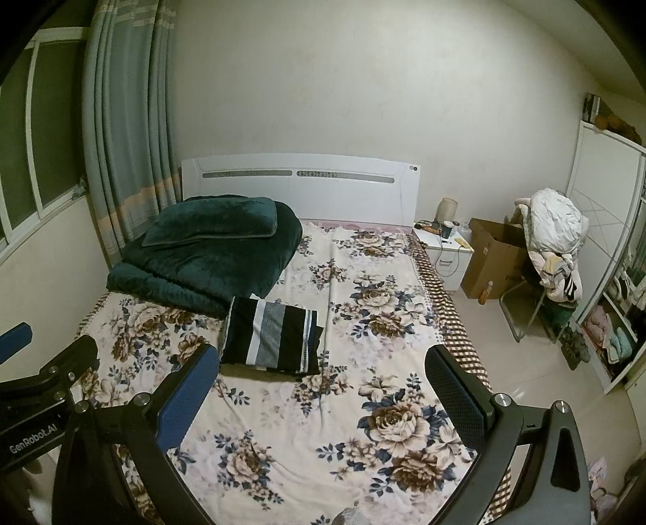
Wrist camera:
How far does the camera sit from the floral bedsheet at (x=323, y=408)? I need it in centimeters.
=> 69.8 centimeters
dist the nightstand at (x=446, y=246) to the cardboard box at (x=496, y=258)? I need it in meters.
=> 0.454 meters
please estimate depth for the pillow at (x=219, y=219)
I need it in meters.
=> 1.165 meters
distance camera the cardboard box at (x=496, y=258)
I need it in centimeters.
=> 156.7 centimeters
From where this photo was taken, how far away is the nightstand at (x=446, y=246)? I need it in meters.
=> 1.618 meters
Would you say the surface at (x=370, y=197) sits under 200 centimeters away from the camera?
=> Yep
